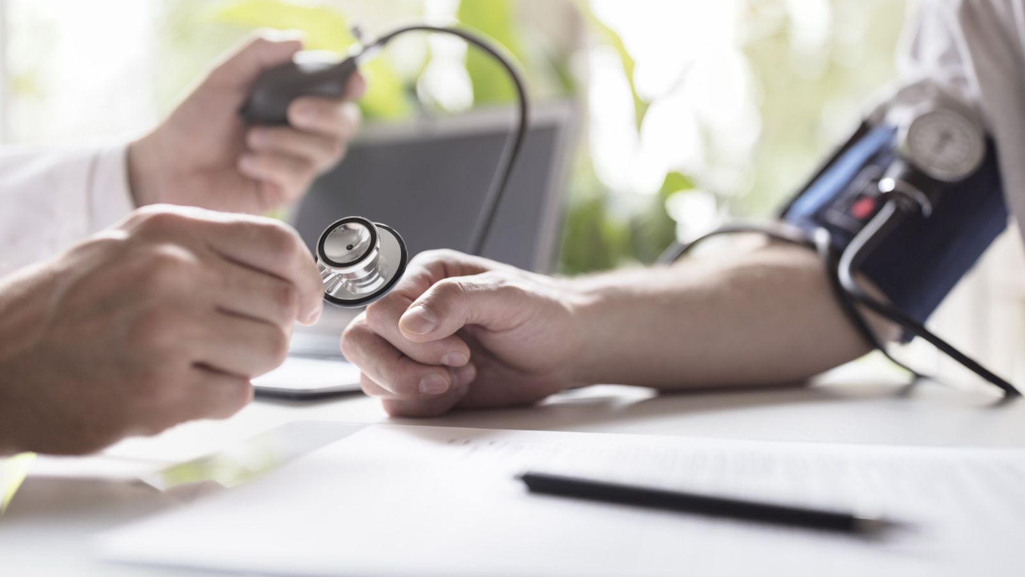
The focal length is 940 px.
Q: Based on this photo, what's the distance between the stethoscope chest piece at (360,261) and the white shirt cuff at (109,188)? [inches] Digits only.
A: 13.6
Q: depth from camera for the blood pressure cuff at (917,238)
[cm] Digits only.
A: 54.0
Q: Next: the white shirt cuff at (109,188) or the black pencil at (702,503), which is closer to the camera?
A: black pencil
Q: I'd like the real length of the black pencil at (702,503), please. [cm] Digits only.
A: 11.3
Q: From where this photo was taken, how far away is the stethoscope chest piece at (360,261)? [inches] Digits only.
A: 13.9
